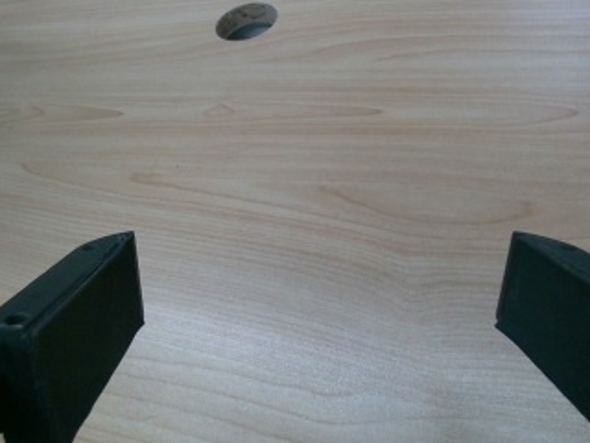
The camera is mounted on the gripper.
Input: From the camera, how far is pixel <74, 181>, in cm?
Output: About 24.7 cm.
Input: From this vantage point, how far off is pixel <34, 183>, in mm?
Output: About 253 mm.
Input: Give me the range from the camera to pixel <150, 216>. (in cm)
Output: About 22.1 cm.
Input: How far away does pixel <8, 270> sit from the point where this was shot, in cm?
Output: About 21.9 cm.
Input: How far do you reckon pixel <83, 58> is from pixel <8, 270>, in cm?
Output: About 19.5 cm.
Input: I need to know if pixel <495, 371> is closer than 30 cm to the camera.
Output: Yes.
